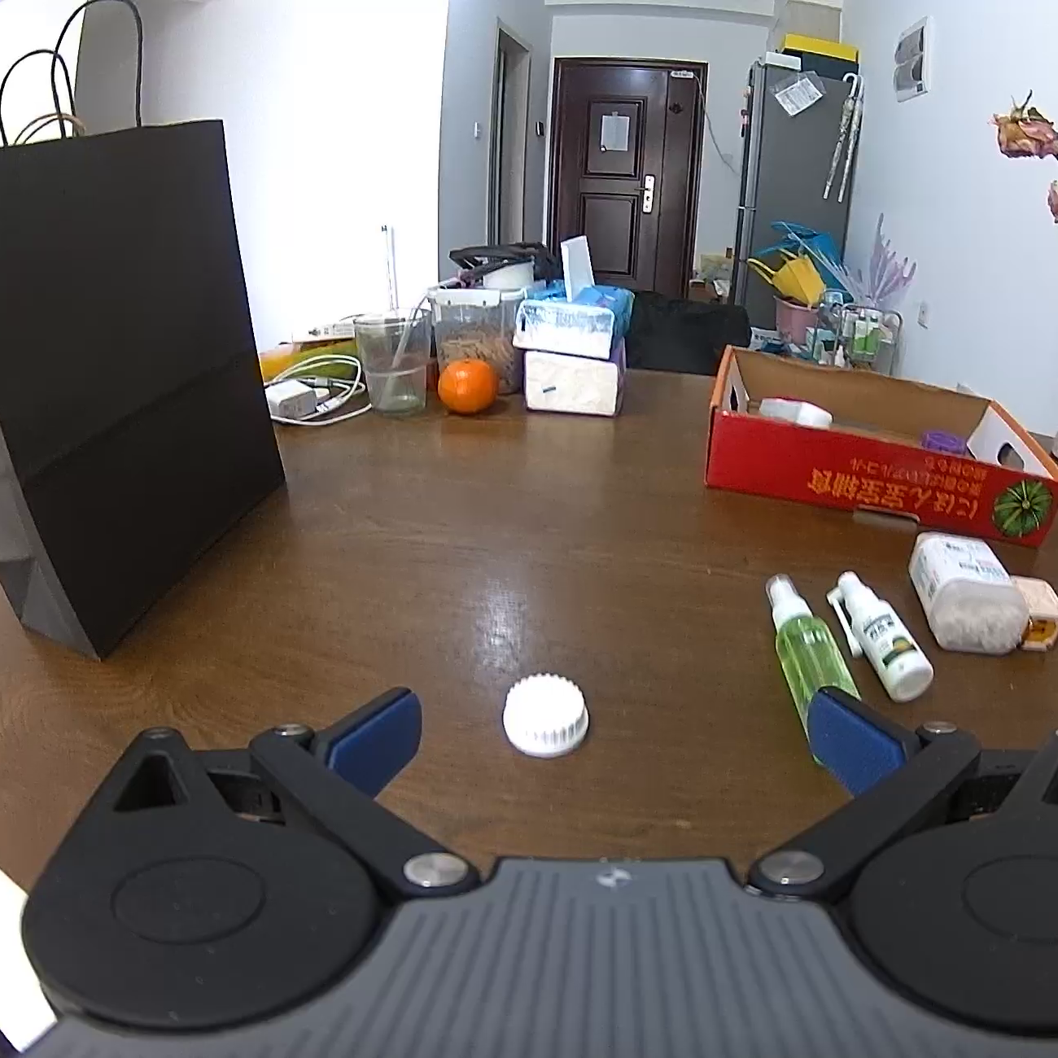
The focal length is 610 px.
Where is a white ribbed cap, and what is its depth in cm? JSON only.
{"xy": [544, 718], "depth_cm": 27.4}
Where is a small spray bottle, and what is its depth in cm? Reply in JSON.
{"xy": [879, 637], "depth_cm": 32.1}
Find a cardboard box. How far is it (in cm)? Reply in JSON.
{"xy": [861, 465], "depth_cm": 46.4}
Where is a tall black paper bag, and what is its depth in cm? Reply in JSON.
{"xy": [120, 424], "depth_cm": 28.6}
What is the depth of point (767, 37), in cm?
329.1
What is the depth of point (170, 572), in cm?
35.0
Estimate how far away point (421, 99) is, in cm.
213.4
